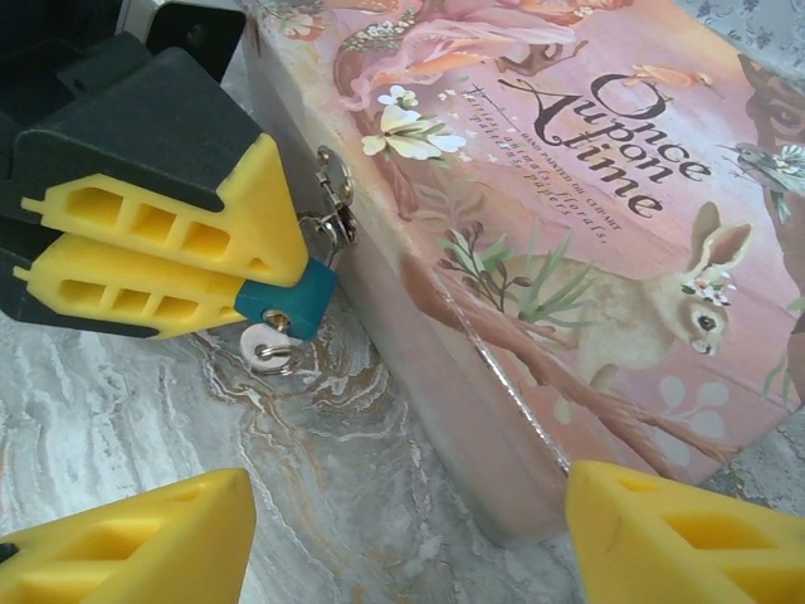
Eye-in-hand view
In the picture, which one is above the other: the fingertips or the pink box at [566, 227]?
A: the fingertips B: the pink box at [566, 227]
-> B
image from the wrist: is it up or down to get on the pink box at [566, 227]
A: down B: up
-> B
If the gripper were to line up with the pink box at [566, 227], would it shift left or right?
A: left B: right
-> B
